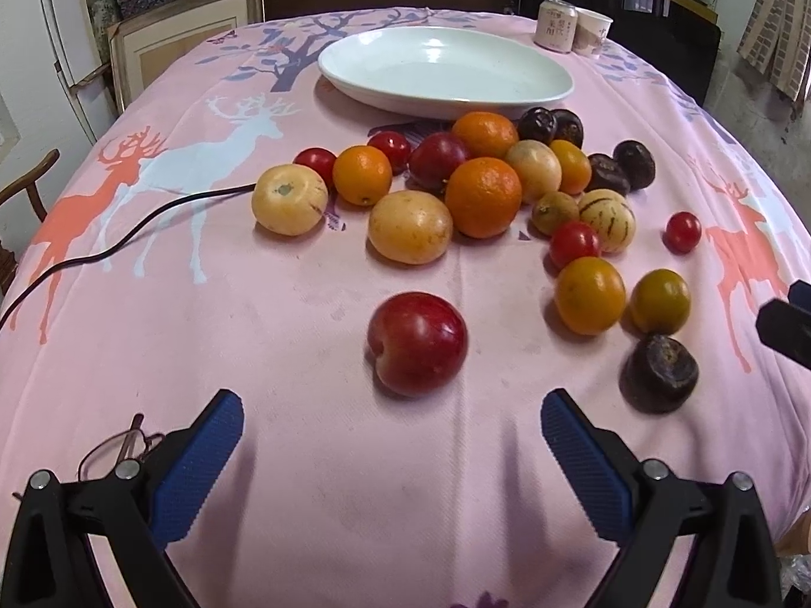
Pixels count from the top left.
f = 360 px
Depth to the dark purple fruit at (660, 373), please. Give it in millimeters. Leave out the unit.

130

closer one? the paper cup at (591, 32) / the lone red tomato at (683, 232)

lone red tomato

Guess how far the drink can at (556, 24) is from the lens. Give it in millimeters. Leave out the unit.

411

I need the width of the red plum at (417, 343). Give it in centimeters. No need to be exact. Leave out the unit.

4

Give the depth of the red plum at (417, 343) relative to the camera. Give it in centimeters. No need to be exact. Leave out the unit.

13

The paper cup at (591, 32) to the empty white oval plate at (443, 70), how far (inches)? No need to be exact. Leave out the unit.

13

